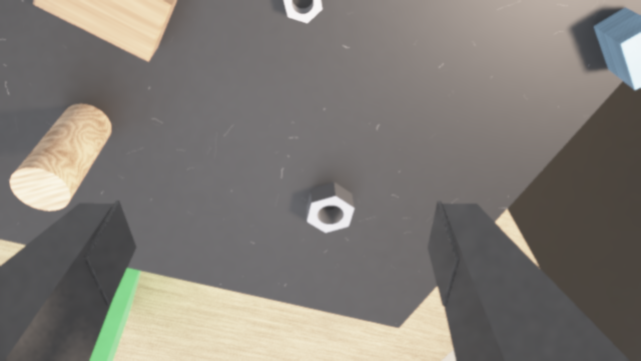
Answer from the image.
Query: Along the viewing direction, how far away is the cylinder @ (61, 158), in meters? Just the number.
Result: 0.243
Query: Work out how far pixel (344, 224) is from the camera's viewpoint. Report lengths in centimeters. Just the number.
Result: 33.7
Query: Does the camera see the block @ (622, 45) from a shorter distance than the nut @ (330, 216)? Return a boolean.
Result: True
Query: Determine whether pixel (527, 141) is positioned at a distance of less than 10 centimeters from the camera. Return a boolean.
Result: False
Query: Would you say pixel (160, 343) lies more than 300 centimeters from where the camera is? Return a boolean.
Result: False
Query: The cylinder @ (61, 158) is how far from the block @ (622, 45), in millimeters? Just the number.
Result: 316
